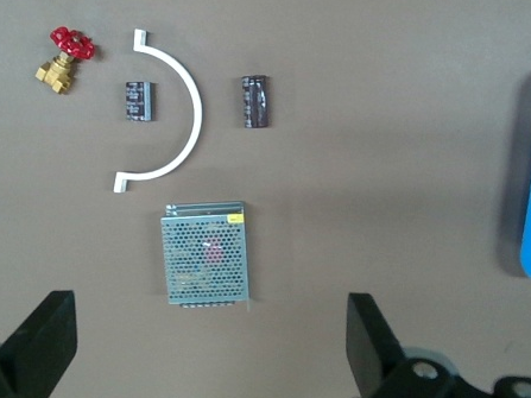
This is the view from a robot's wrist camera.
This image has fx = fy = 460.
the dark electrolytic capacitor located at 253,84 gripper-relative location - Right by 25 millimeters, up by 98 millimeters and forward by 392 millimeters.
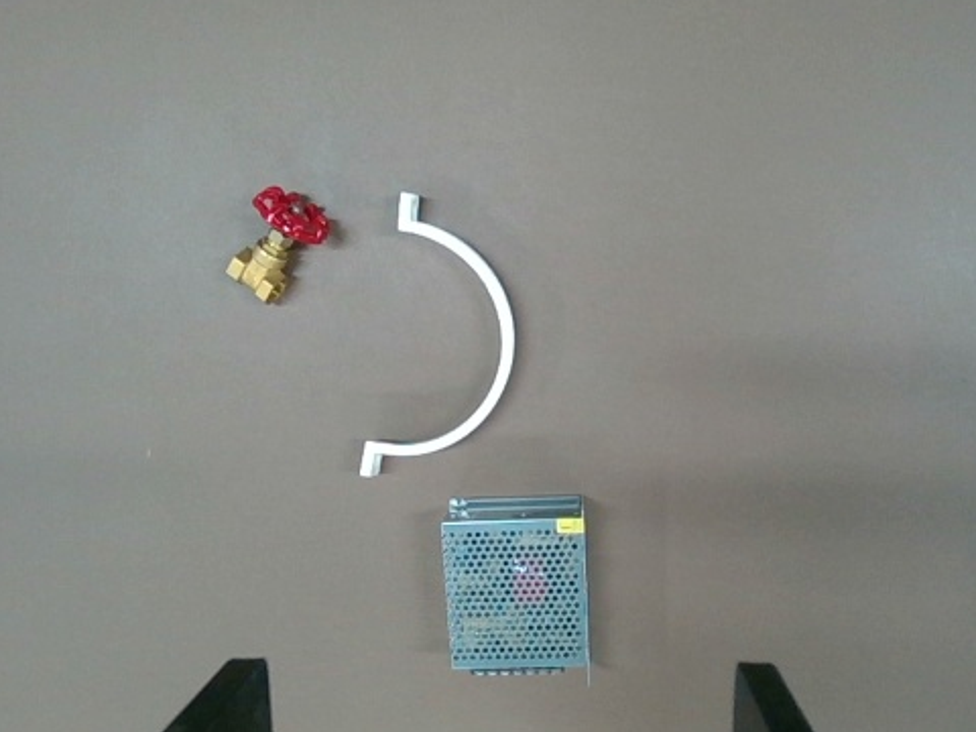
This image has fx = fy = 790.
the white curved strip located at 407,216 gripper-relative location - Left by 87 millimeters, up by 158 millimeters and forward by 381 millimeters.
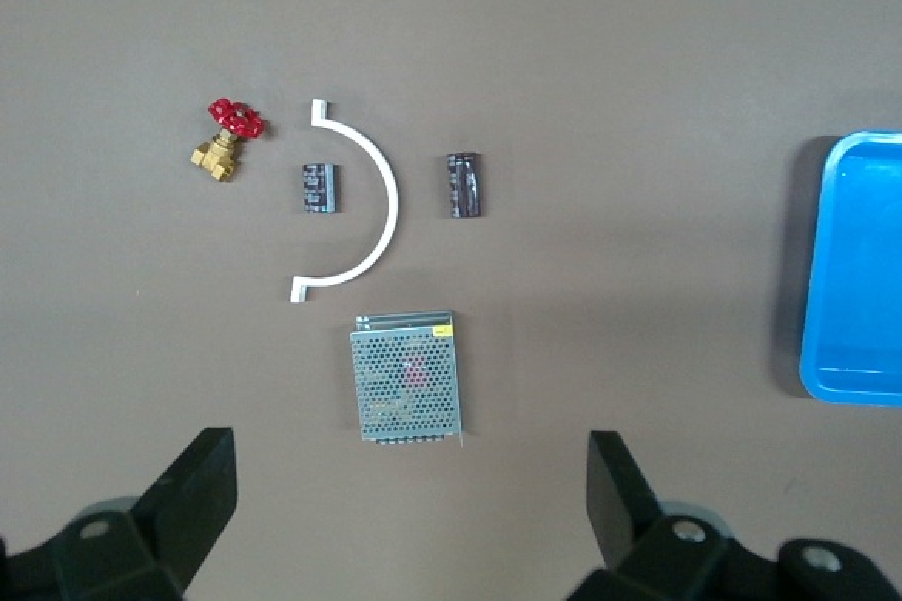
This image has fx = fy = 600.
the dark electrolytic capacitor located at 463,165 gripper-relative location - Right by 23 millimeters, up by 95 millimeters and forward by 418 millimeters.
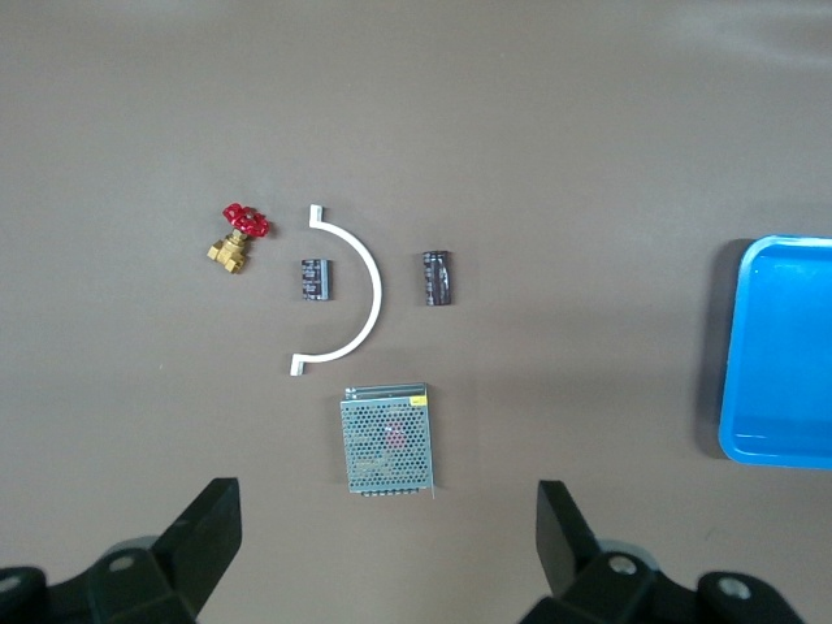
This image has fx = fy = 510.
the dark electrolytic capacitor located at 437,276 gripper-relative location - Right by 29 millimeters, up by 73 millimeters and forward by 419 millimeters.
